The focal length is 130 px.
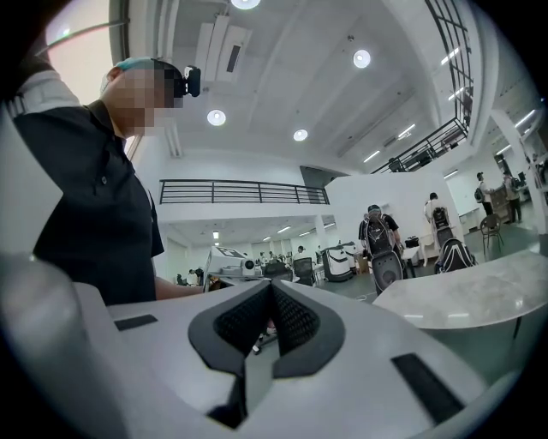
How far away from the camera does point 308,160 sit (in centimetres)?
591.8

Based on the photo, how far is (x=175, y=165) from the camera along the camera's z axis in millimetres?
3528

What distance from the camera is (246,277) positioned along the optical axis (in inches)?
9.54

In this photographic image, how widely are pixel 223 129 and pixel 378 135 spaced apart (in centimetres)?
778.6

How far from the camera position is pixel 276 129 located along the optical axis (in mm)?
4746

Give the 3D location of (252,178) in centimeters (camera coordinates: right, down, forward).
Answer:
(-76.4, -140.6, 453.1)

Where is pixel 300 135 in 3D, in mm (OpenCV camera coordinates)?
(1012, -2997, 4232)

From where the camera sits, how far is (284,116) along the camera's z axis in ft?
13.925

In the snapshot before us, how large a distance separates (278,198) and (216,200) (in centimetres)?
218.3

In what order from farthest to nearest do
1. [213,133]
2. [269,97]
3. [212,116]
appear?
1. [213,133]
2. [269,97]
3. [212,116]

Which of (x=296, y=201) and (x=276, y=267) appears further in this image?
(x=296, y=201)

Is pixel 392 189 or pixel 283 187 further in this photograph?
pixel 283 187

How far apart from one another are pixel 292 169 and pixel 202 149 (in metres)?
3.752

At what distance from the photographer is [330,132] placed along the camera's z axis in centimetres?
524.8

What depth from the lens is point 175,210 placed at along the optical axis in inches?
118.84

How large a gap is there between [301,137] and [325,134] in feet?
6.736

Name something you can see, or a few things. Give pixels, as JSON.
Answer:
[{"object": "table", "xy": [479, 296]}]

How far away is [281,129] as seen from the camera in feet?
15.708
